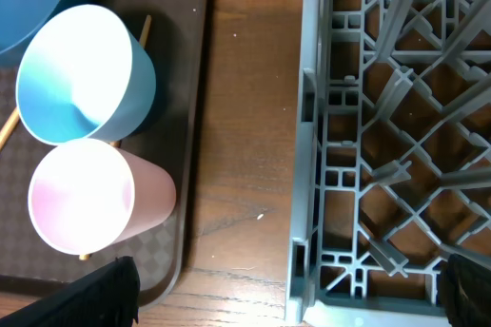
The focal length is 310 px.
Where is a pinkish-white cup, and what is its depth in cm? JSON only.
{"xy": [102, 194], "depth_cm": 25.2}
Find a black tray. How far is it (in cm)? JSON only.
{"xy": [28, 269], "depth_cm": 29.4}
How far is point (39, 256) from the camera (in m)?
0.29
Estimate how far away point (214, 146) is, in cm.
28.2
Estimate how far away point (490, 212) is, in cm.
23.0
